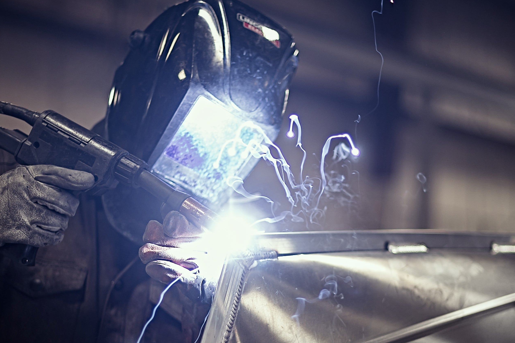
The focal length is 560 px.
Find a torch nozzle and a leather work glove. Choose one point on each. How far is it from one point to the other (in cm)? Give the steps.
Torch nozzle: at (177, 201), depth ~ 71.6 cm
Leather work glove: at (25, 204), depth ~ 68.4 cm
Gap in the image plane ~ 17.5 cm
Depth gap = 71.6 - 68.4 = 3.2 cm
Straight-line distance = sqrt(gap in the image plane**2 + depth gap**2) = sqrt(17.5**2 + 3.2**2) = 17.8 cm
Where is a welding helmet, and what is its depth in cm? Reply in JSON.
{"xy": [197, 102], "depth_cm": 80.0}
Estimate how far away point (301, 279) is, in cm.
67.7
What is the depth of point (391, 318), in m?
0.710
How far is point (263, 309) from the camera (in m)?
0.631
